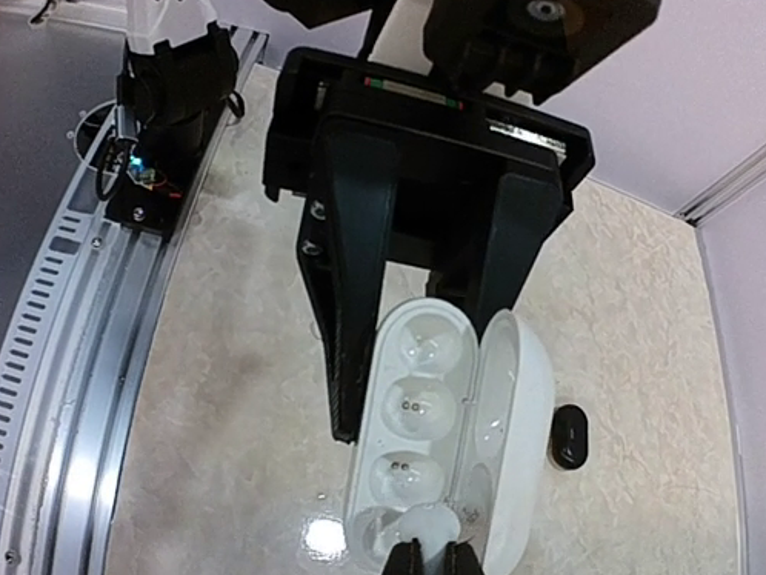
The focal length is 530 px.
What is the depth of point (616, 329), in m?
0.608
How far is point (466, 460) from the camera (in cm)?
11.0
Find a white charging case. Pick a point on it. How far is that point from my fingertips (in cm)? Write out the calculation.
Where the fingertips would meet: pixel (431, 564), depth ≈ 9.3 cm
White charging case: pixel (459, 412), depth ≈ 11.6 cm
Ahead = object depth - fingertip depth = 11.6 - 9.3 = 2.3 cm
Right of the fingertips ≈ 0.6 cm
Down from the fingertips ≈ -2.6 cm
Distance = sqrt(ahead^2 + right^2 + down^2) = sqrt(2.3^2 + 0.6^2 + (-2.6)^2) = 3.5 cm
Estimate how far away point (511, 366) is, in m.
0.106
